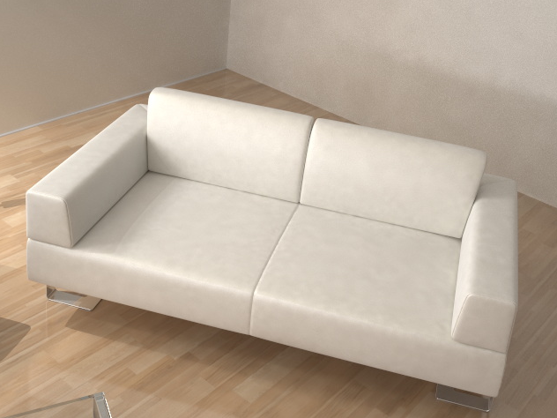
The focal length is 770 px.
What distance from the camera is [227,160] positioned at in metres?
3.32

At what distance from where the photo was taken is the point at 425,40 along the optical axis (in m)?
4.43

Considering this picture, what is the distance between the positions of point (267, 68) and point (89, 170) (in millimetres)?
2540

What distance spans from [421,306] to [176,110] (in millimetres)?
1320

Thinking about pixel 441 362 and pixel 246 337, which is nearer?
pixel 441 362

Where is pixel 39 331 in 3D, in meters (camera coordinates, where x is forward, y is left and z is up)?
(3.16, 0.90, -0.44)

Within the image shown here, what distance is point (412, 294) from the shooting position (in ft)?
9.37

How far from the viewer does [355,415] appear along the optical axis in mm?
2911

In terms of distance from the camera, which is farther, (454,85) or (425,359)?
(454,85)

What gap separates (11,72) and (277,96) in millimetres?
1750

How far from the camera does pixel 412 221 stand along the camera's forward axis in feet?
10.5

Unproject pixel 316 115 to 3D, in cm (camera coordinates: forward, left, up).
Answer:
(506, -25, 60)

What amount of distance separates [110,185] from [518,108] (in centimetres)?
229

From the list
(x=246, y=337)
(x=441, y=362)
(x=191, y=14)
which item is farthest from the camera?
(x=191, y=14)

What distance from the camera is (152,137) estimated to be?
11.1 feet

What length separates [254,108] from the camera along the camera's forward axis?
3289 mm

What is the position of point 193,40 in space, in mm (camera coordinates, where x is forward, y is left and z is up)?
(5269, 593, 1152)

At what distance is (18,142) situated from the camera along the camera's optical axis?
4.42m

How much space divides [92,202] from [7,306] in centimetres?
58

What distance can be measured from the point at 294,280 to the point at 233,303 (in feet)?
0.74

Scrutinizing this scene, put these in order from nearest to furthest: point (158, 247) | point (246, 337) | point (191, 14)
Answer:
point (158, 247)
point (246, 337)
point (191, 14)

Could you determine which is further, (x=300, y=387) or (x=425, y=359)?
(x=300, y=387)

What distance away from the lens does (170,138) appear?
3365 mm
